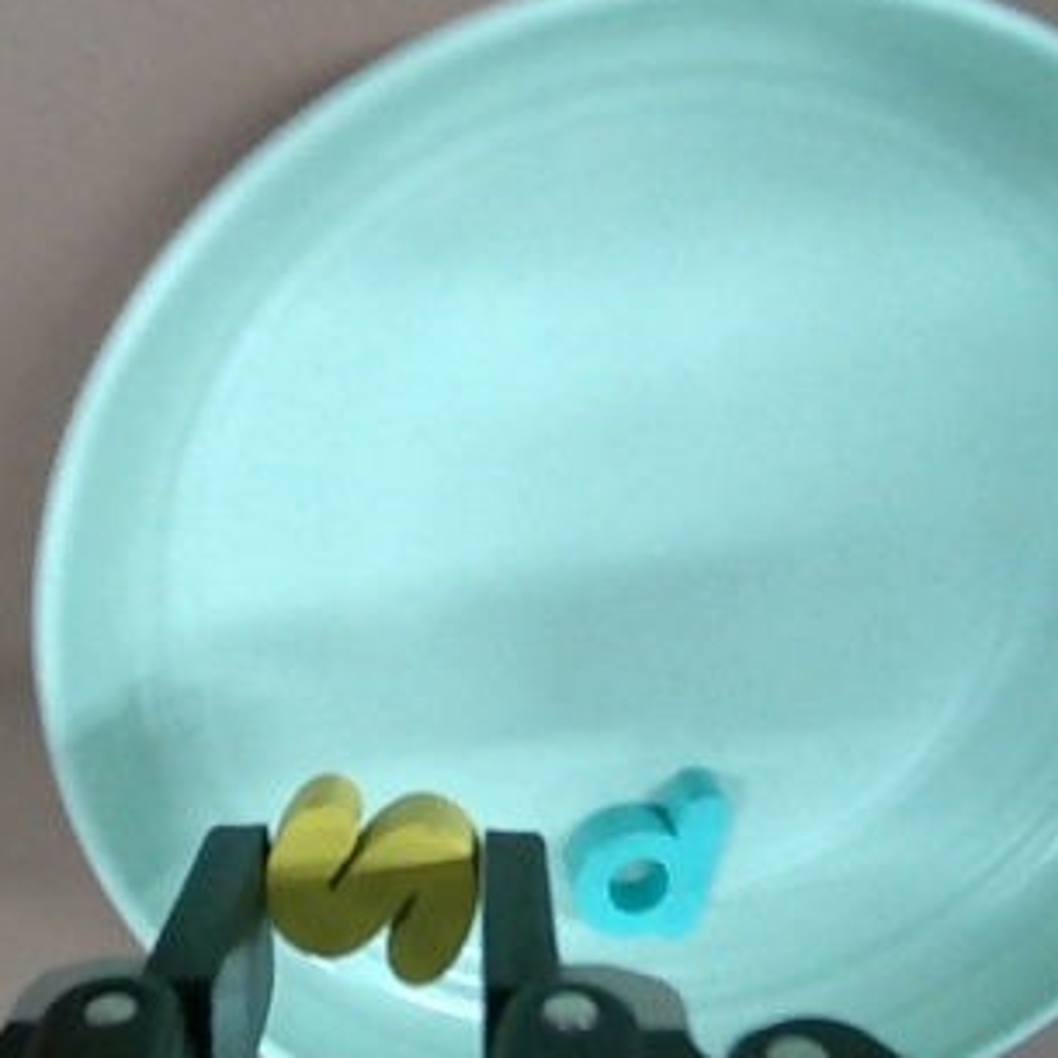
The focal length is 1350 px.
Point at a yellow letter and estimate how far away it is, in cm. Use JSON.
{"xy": [341, 879], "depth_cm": 14.8}
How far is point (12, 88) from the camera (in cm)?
19.2
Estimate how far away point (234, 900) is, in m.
0.142
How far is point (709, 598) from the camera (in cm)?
22.4
